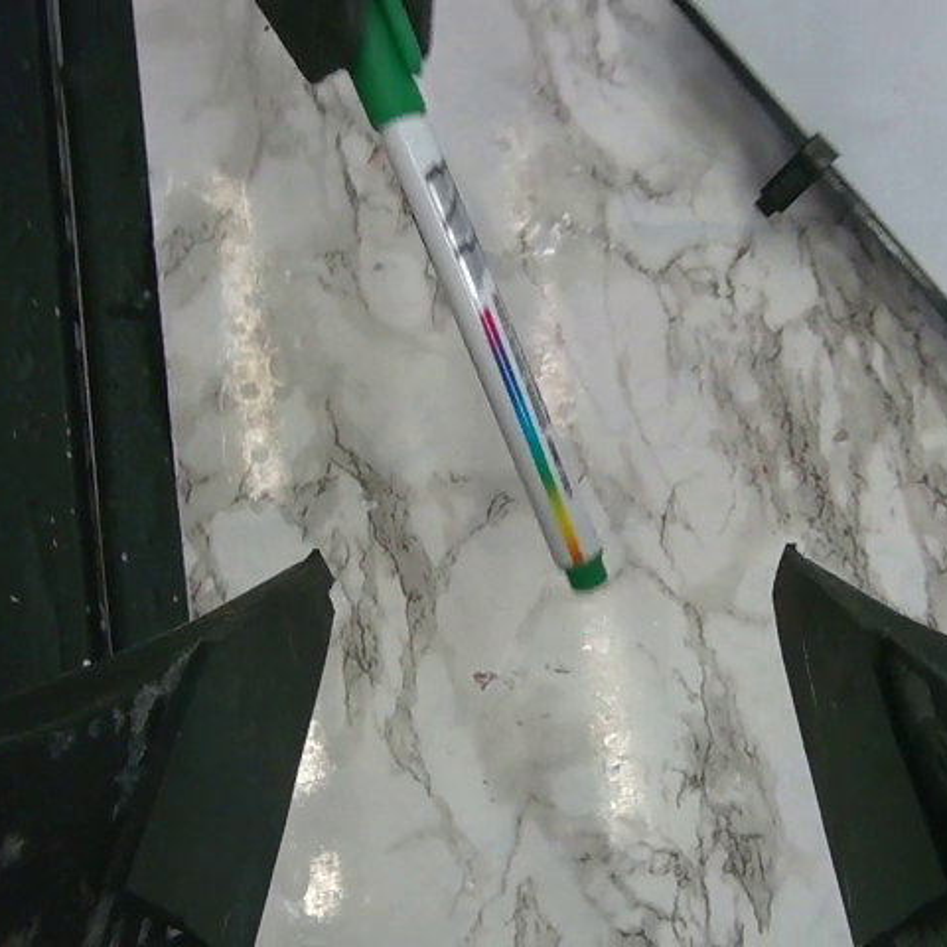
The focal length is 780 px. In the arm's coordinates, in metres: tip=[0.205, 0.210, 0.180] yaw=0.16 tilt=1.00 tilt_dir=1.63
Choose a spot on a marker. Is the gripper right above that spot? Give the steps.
Marker: pixel (387, 64)
Where the gripper would land: (505, 577)
Offset right in the image ≈ -0.031 m
Offset up in the image ≈ 0.091 m
Image right, in the arm's axes = (cos(yaw), sin(yaw)) = (cos(0.16), sin(0.16)) = (0.987, 0.159)
Image up, in the arm's axes = (-sin(yaw), cos(yaw)) = (-0.159, 0.987)
Move = offset right × image right + offset up × image up = -0.031 × (0.987, 0.159) + 0.091 × (-0.159, 0.987) = (-0.045, 0.085) m
Goal = tip + move = (0.205, 0.210) + (-0.045, 0.085) = (0.160, 0.295) m
Distance to move = √((-0.045)² + 0.085²) = 0.096 m
Lined up (within 0.02 m)? 0.096 ≥ 0.02, so no
